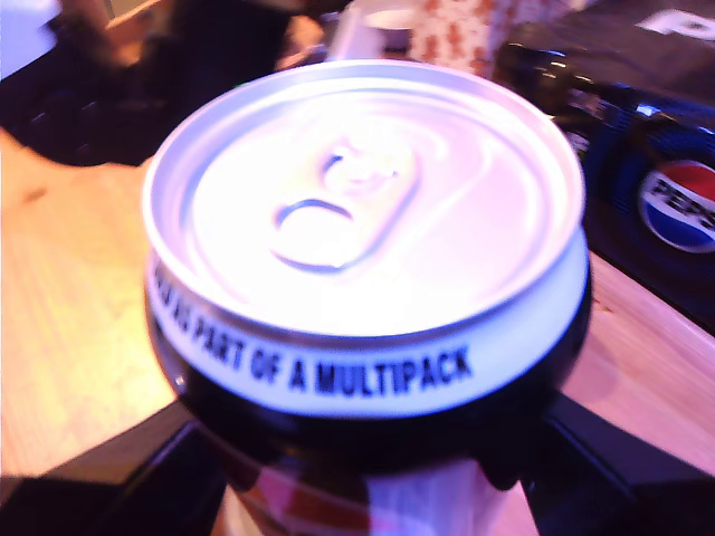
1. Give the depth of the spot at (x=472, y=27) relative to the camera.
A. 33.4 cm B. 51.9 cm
B
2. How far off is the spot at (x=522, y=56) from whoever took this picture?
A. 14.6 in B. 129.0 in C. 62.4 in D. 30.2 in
A
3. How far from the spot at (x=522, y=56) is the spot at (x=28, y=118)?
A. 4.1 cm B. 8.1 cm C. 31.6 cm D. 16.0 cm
C
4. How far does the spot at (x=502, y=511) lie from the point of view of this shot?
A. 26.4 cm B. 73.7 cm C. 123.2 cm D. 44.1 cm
A
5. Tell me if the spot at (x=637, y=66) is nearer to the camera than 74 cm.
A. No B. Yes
B
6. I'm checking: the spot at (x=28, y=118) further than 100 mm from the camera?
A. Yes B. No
A
